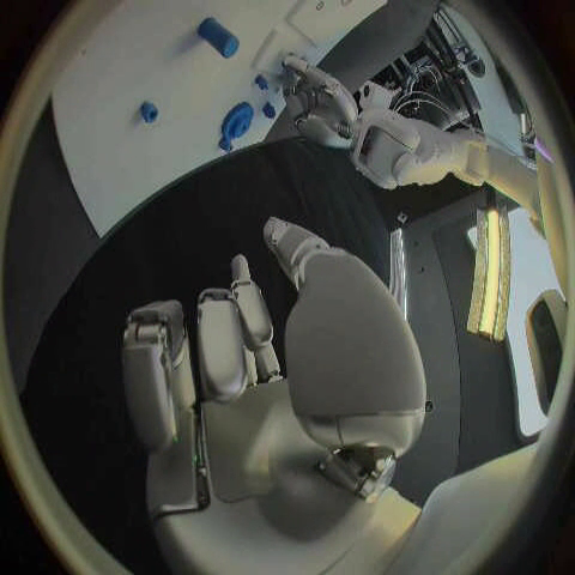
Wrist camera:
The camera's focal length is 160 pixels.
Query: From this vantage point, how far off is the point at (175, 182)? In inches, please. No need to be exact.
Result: The point at (175, 182) sits about 9 inches away.
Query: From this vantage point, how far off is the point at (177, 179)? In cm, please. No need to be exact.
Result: About 22 centimeters from the camera.
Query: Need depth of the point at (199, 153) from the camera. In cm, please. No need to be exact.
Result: 21 centimeters or so.
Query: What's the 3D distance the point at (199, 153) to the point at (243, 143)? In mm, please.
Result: My estimate is 127 millimeters.
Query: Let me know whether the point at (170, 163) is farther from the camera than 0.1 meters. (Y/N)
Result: Y
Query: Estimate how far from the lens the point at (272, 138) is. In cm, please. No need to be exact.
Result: About 39 centimeters.
